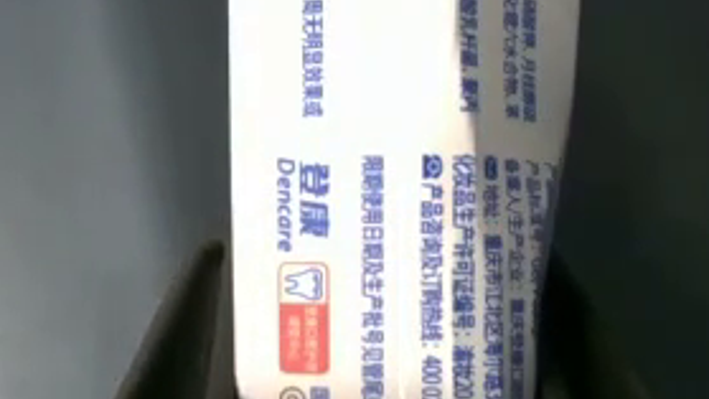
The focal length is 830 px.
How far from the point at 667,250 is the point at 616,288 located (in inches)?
0.71

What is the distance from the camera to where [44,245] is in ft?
0.55

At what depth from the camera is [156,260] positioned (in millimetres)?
174

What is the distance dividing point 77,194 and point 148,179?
15 mm

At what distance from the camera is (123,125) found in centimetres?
17.6

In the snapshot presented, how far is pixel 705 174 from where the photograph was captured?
22.4 centimetres

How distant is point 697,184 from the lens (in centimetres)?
22.3

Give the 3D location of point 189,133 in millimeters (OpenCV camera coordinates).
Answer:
(-36, -14, 180)

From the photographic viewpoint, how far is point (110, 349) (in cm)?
16.9

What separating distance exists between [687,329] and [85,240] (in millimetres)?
151

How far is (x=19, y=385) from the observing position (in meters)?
0.16

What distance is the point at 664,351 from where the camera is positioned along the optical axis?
0.699 ft

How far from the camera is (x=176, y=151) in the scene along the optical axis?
0.587 ft

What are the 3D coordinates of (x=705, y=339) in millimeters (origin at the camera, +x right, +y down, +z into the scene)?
(90, 36, 217)

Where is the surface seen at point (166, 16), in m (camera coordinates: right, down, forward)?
(-0.041, -0.040, 0.182)

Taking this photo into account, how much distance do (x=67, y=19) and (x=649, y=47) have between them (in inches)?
5.74
